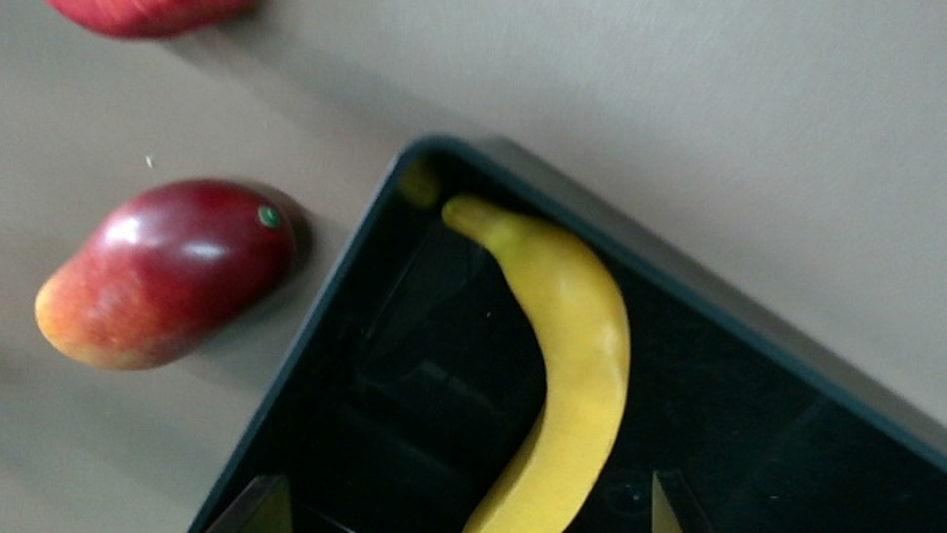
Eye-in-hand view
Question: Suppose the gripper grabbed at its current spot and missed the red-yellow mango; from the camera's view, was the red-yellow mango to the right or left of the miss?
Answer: left

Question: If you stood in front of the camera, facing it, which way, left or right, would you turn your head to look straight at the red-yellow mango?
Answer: right

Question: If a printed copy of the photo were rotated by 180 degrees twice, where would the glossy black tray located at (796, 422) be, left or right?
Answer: right

